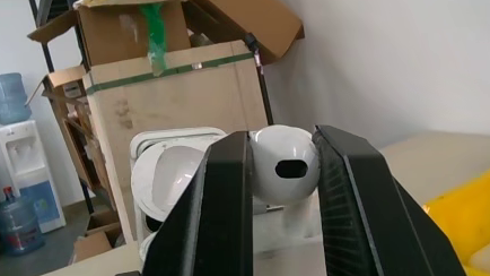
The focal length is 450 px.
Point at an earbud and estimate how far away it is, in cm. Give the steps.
Location: (282, 167)
Endpoints: (282, 125), (288, 205)
Span in pixels = sqrt((288 - 282)^2 + (205 - 125)^2) = 80 px
Actual span ≈ 1.7 cm
Distance from the camera = focal length * actual span / span in pixels = 450 * 1.7 / 80 = 9.6 cm
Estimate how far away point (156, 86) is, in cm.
99.7
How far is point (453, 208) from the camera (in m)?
0.409
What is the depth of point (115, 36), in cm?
98.2
